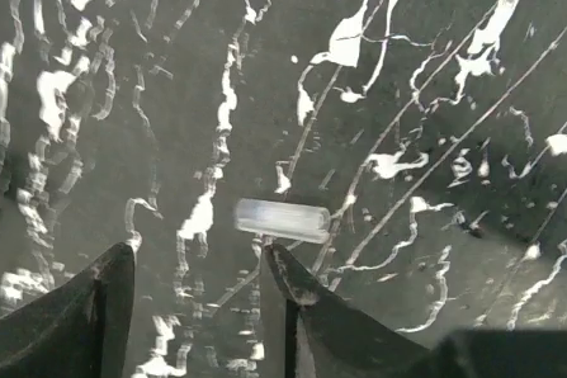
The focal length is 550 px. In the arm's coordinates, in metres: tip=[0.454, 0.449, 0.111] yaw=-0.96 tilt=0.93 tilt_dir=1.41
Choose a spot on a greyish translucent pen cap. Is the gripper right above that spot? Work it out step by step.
Greyish translucent pen cap: pixel (279, 220)
Spot straight below the gripper: (359, 187)
Error right in the image ≈ -0.036 m
Error up in the image ≈ -0.022 m
Image right, in the arm's axes = (cos(yaw), sin(yaw)) = (cos(-0.96), sin(-0.96)) = (0.574, -0.819)
Image up, in the arm's axes = (-sin(yaw), cos(yaw)) = (0.819, 0.574)
Move = error right · image right + error up · image up = -0.036 · (0.574, -0.819) + (-0.022) · (0.819, 0.574) = (-0.039, 0.017) m
Target = tip + move = (0.454, 0.449) + (-0.039, 0.017) = (0.415, 0.466) m
Distance to move = √((-0.039)² + 0.017²) = 0.043 m
Lined up (within 0.02 m)? 0.043 ≥ 0.02, so no
